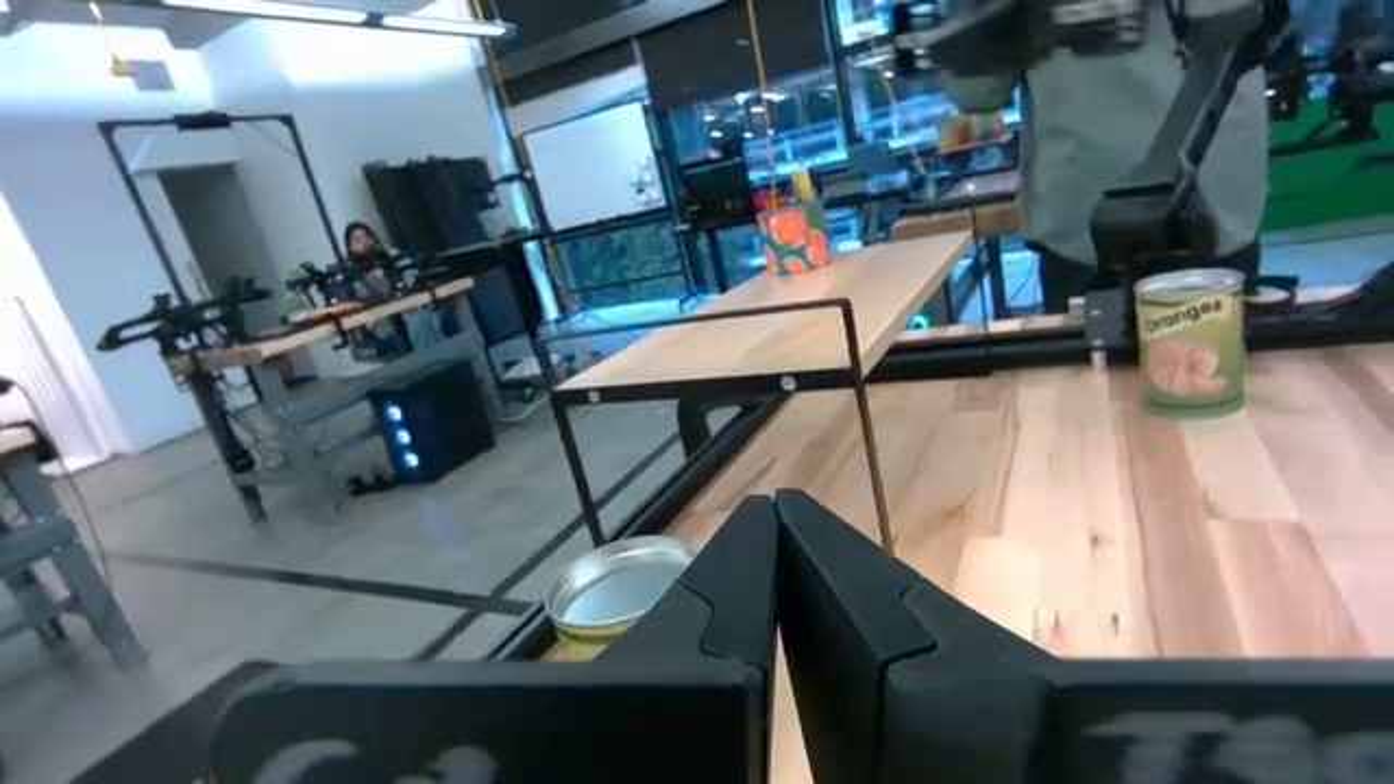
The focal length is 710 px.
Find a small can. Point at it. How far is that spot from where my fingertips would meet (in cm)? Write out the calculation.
Where the fingertips would meet: at (769, 522), depth ≈ 11.0 cm
Small can: at (1192, 297), depth ≈ 50.5 cm
Forward = object depth - fingertip depth = 50.5 - 11.0 = 39.5 cm
Right of the fingertips ≈ 34.3 cm
Down from the fingertips ≈ -9.2 cm
Total distance = √(forward² + right² + down²) = √(39.5² + 34.3² + (-9.2)²) = 53.1 cm
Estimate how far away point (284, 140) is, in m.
4.16
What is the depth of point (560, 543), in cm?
246.5
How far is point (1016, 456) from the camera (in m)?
0.54
